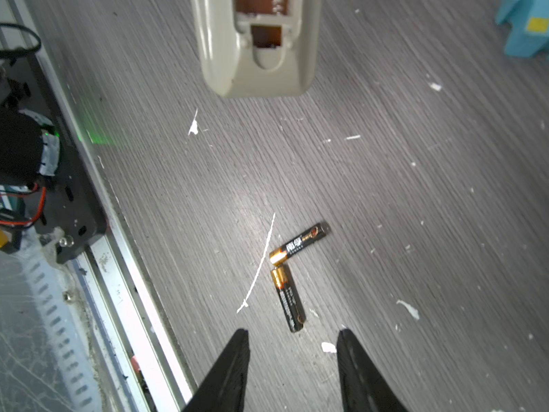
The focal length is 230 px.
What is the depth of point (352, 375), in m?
0.07
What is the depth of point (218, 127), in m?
0.19
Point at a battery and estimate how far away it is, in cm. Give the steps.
Pixel: (314, 233)
Edges: (270, 261), (324, 227)
Size in the image = sqrt((324 - 270)^2 + (261 - 227)^2) = 64 px
True size ≈ 4.5 cm
Depth = focal length * true size / size in the image = 230 * 4.5 / 64 = 16.2 cm
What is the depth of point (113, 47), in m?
0.21
